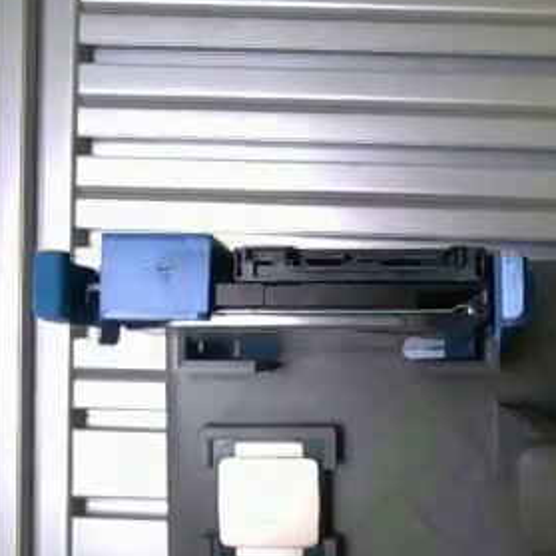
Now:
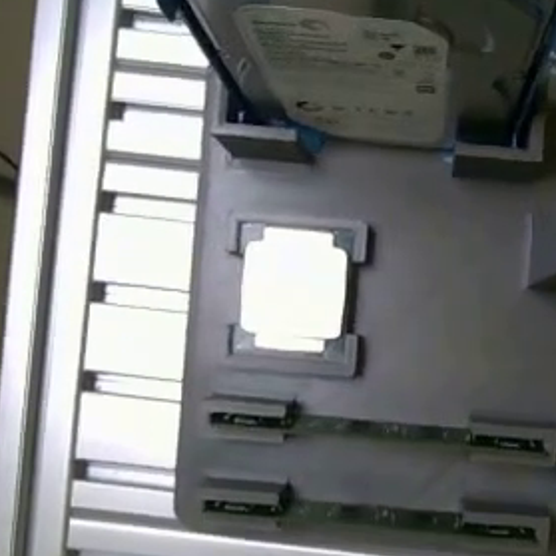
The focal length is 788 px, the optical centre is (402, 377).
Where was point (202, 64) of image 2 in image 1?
hidden
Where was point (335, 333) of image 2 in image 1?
[313, 541]
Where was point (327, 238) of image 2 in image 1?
[297, 448]
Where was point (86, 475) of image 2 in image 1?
out of view
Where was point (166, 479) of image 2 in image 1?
out of view
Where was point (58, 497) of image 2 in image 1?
out of view
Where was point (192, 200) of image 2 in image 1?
[162, 409]
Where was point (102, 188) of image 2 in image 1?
[73, 404]
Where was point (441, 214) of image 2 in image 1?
[407, 408]
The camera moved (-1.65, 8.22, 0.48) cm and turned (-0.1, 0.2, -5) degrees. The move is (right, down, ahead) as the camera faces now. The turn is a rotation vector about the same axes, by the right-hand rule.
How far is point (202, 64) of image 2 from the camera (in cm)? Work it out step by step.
In image 1: hidden, so can't triangulate
Depth by eye ≈ 34.1 cm
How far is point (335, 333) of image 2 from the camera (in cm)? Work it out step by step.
In image 1: (313, 541)
Lens distortion: small
Without the rotation = (313, 541) rotated by (0.1, -0.2, 5) degrees = (296, 531)
Parallax in y = 531 − 333 = 198 px
Pixels from centre = 531 − 377 = 154 px
Depth = (focal length × move down − pixels from centre × move ahead) ÷ parallax = (788 × 8.22 − 154 × 0.48) ÷ 198 = (6477.36 − 73.92) ÷ 198 = 6403.44 ÷ 198 = 32.3 cm
